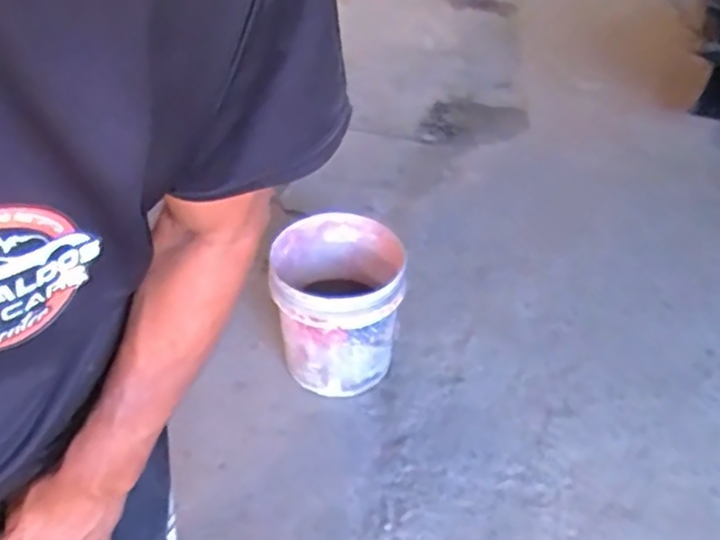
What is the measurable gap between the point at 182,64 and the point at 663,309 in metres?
1.611

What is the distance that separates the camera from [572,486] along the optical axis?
1293mm

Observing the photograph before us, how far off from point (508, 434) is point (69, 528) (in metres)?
1.064

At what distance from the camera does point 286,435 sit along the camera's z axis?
1.409 metres

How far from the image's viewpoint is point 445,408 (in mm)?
1436

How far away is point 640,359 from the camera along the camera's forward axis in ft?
4.969

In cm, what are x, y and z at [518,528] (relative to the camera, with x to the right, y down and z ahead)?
(29.8, 48.8, 125.9)

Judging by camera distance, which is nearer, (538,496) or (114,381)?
(114,381)

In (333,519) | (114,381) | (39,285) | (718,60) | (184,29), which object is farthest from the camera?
(718,60)

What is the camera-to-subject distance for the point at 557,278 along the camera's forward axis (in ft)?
5.863

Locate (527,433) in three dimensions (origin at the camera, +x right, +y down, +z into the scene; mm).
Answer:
(351, 344, 1400)

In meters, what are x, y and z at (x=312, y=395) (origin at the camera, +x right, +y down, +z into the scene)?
(-0.108, 0.281, 1.500)

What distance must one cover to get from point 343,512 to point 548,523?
1.275ft

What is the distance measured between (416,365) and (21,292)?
4.394 feet

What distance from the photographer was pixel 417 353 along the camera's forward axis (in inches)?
63.94

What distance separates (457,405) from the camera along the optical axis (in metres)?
1.467

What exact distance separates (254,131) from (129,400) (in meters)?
0.233

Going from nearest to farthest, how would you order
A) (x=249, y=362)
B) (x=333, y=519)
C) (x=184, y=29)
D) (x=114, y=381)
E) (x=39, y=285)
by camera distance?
(x=184, y=29), (x=39, y=285), (x=114, y=381), (x=333, y=519), (x=249, y=362)

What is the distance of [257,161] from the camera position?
1.224 ft

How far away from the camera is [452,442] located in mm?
1388

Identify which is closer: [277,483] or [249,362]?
[277,483]

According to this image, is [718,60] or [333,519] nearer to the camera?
[333,519]

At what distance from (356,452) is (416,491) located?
0.151m
